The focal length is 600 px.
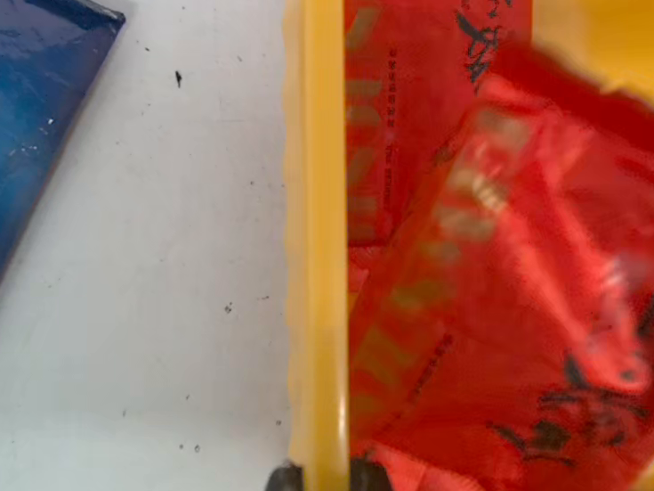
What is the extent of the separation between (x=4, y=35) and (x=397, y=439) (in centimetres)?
14.0

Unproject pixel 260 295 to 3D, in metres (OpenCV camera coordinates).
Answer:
(-0.020, 0.012, 0.178)

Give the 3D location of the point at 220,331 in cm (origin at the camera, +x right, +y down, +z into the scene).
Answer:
(-3.1, 2.2, 17.6)

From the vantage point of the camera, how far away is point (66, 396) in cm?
16.8

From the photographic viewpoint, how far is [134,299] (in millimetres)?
171

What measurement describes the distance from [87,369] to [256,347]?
0.047 metres

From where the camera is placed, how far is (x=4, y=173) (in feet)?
0.512

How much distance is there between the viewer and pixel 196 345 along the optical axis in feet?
0.572

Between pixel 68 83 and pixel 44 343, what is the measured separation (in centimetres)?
6.8

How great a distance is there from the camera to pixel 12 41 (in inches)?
6.15

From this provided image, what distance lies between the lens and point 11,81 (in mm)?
156

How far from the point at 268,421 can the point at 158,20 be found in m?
0.115

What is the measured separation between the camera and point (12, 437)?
0.541 feet

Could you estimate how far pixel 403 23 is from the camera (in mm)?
143

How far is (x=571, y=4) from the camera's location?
184 millimetres

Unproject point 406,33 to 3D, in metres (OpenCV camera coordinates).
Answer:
(0.020, -0.050, 0.144)

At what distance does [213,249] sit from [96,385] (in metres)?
0.047

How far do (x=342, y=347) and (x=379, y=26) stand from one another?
8.7 centimetres
